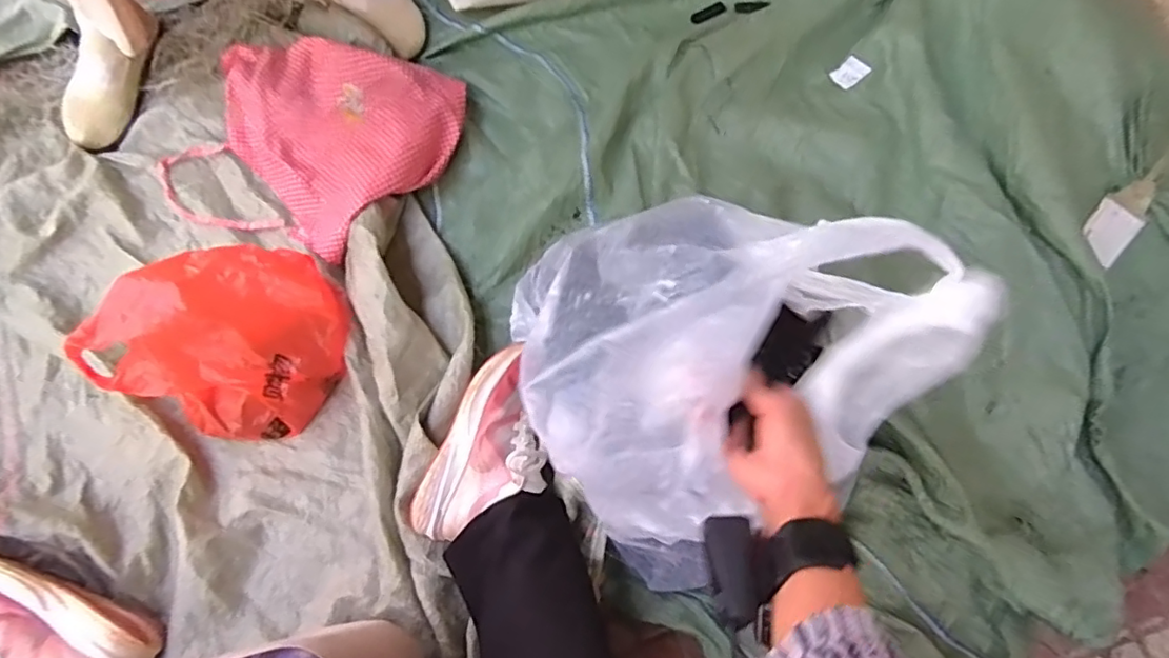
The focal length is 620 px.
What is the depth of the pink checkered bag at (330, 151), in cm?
82.6
